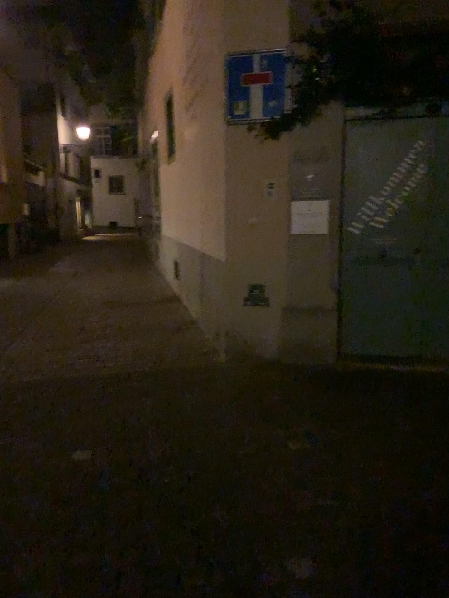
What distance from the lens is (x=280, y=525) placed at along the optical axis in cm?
223

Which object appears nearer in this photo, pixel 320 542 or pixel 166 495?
pixel 320 542

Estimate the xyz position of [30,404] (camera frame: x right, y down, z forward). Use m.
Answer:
(-1.41, 0.82, 3.66)

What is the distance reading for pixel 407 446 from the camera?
2893 millimetres

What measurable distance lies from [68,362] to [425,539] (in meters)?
3.42

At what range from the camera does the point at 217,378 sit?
13.4 ft

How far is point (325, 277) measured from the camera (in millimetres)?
4215

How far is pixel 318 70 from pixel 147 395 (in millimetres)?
2829

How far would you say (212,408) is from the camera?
138 inches

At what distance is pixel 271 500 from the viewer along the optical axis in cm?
242

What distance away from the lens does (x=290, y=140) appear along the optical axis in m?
4.17

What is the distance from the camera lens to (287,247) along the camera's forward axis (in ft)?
14.1

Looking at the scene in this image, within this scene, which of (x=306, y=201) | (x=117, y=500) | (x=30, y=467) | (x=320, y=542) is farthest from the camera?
(x=306, y=201)

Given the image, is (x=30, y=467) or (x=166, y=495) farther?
(x=30, y=467)

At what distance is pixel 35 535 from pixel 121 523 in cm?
37

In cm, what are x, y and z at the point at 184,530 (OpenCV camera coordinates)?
(-17, 106, 222)

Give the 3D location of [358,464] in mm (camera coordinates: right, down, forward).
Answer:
(727, 934, 2703)

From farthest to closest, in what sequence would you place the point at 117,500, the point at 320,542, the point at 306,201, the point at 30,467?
the point at 306,201
the point at 30,467
the point at 117,500
the point at 320,542

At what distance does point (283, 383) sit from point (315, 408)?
52 cm

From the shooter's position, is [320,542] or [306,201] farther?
[306,201]

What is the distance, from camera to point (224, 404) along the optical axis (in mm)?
3570

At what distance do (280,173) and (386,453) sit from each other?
2522 millimetres

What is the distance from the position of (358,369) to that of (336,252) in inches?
38.8
